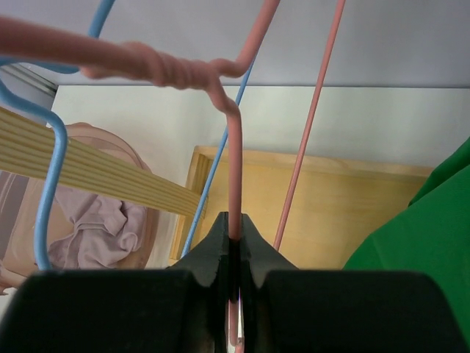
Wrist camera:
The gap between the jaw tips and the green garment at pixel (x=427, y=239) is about 8.3 inches.
